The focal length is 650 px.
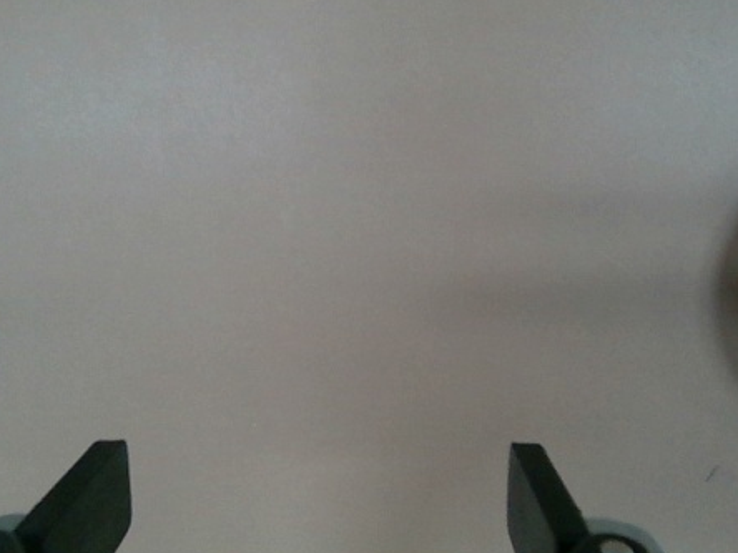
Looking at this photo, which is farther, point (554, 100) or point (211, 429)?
point (211, 429)

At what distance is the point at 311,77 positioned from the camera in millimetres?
582

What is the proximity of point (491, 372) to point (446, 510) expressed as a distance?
0.501ft

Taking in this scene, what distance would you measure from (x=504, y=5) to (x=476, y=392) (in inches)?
14.42

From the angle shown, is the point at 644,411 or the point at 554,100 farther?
the point at 644,411

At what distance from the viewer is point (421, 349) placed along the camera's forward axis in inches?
24.96

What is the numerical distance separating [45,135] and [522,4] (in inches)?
18.13

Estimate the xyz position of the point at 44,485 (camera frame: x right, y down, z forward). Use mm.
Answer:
(-337, 216, 672)

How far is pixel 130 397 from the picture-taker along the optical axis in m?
0.650

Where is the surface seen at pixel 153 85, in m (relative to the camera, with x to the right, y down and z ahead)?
(-0.201, -0.178, 0.586)

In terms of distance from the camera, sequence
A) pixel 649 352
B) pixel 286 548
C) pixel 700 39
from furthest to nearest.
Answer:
pixel 286 548, pixel 649 352, pixel 700 39

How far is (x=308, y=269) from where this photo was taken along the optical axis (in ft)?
2.032

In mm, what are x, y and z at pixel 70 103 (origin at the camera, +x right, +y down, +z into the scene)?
(-281, -163, 591)

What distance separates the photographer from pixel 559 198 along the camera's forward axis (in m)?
0.602

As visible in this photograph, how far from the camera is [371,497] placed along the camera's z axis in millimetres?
668

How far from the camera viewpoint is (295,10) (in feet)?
1.872

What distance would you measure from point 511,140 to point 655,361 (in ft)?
0.849

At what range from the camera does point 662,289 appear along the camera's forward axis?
62.0cm

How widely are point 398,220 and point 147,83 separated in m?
0.267

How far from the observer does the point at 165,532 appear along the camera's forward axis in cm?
68.0

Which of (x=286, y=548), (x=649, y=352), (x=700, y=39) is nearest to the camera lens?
(x=700, y=39)

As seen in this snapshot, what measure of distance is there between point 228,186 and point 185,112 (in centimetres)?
8.0

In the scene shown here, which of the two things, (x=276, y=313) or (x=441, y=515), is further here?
(x=441, y=515)
